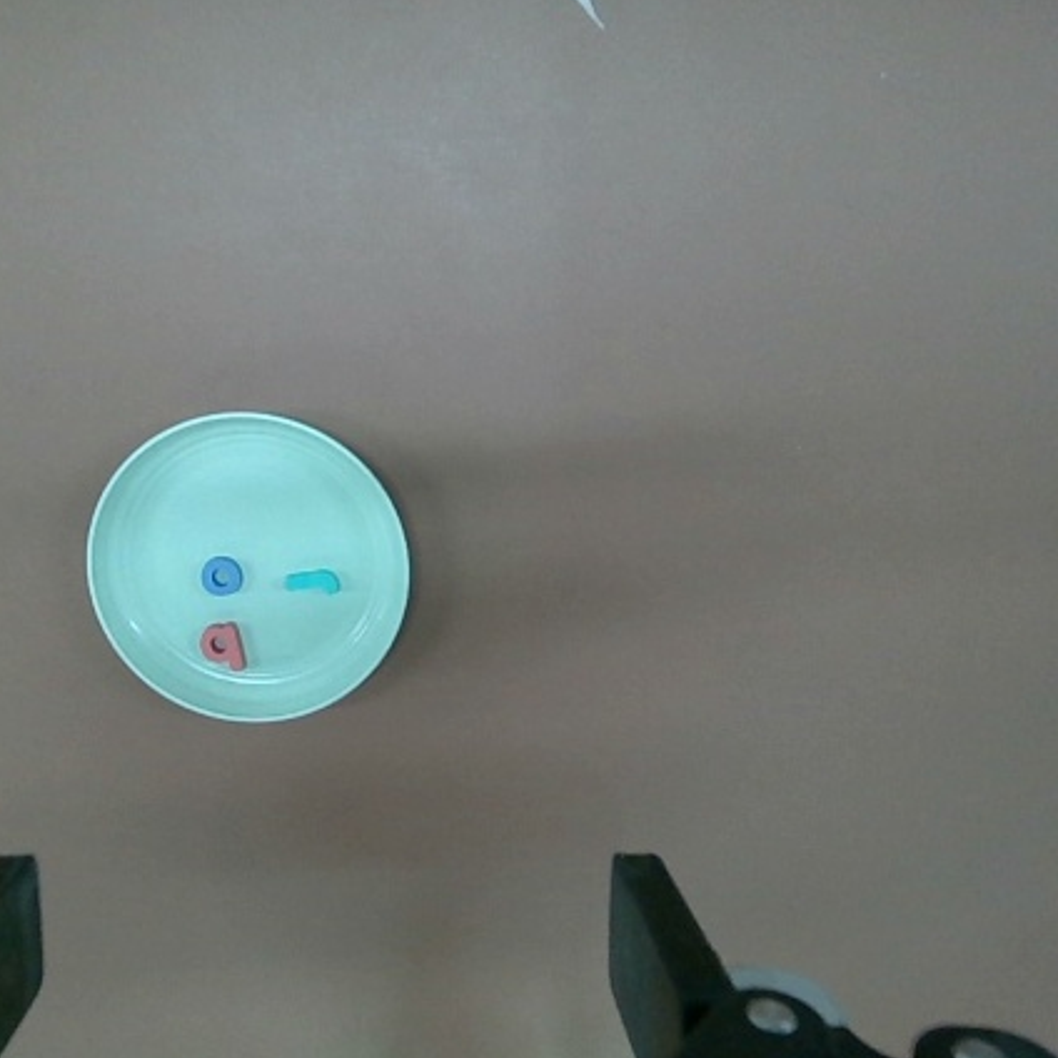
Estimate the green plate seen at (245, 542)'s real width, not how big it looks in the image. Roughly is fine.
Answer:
Best guess: 198 mm.
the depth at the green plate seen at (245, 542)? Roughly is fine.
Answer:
The green plate seen at (245, 542) sits about 609 mm away.
